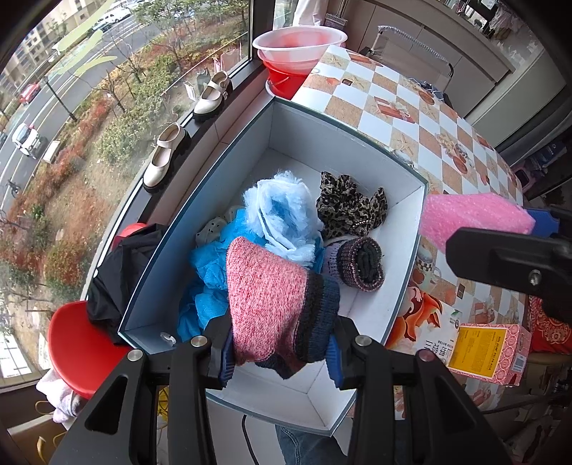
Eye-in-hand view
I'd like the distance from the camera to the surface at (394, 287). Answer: 18.7 cm
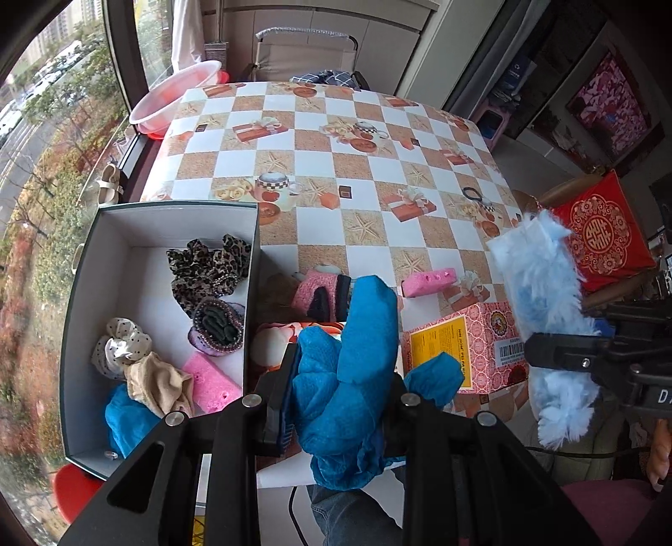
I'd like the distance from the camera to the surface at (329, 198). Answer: 37.2 cm
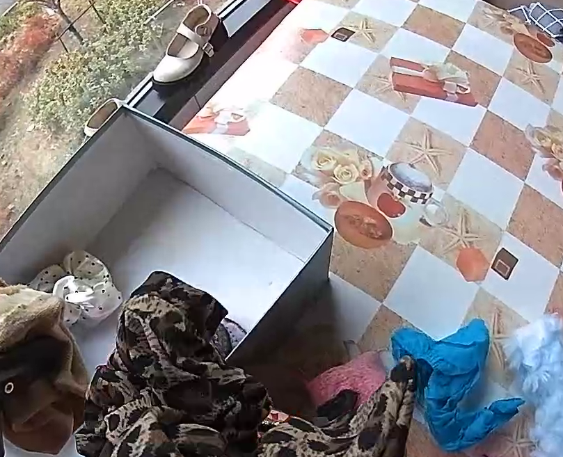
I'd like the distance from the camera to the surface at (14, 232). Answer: 29.2 cm
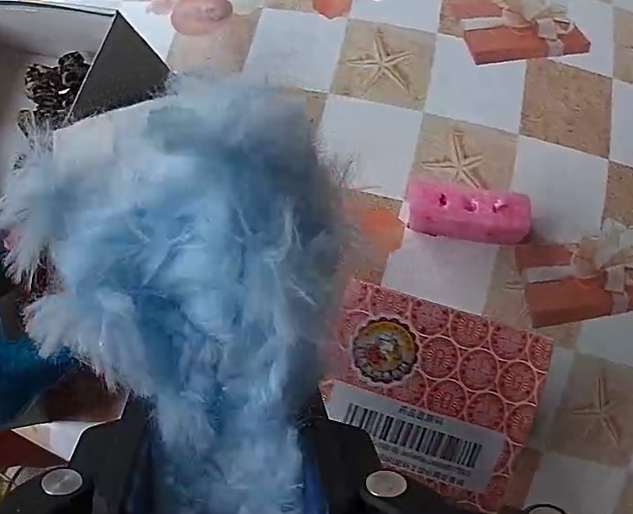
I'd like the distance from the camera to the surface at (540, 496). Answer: 28.8 cm
